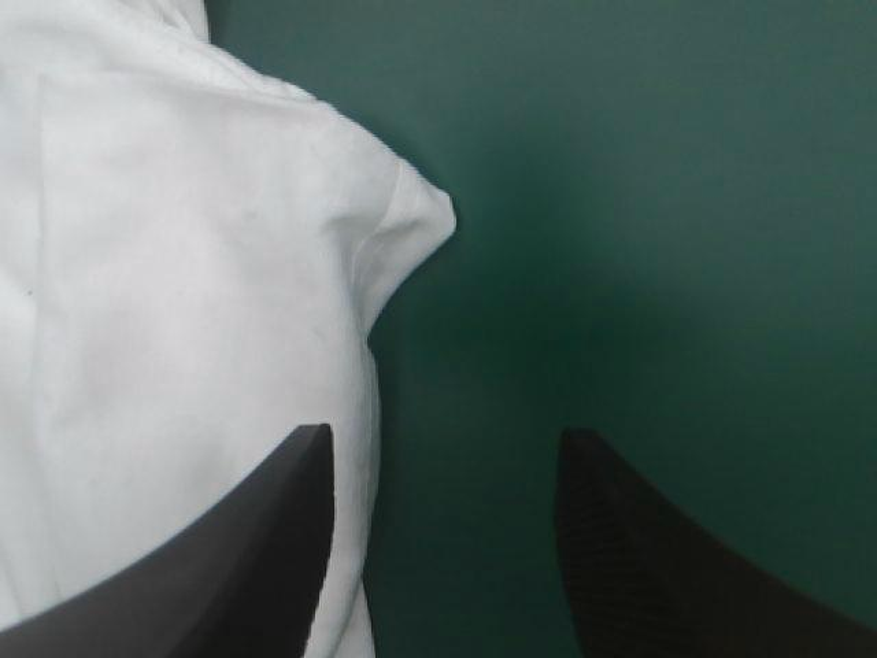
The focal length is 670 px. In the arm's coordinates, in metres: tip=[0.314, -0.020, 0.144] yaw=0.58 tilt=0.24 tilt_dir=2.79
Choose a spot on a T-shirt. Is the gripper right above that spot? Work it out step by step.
T-shirt: at (178, 315)
Where the gripper would land: (476, 374)
Error right in the picture ≈ -0.076 m
Error up in the picture ≈ 0.017 m
Picture right, in the arm's axes = (cos(yaw), sin(yaw)) = (cos(0.58), sin(0.58)) = (0.836, 0.548)
Picture up, in the arm's axes = (-sin(yaw), cos(yaw)) = (-0.548, 0.836)
Move = error right * picture right + error up * picture up = -0.076 * (0.836, 0.548) + 0.017 * (-0.548, 0.836) = (-0.073, -0.027) m
Target = tip + move = (0.314, -0.020) + (-0.073, -0.027) = (0.241, -0.047) m
Length of the move = sqrt((-0.073)^2 + (-0.027)^2) = 0.078 m
Lined up (within 0.02 m)? 0.078 >= 0.02, so no
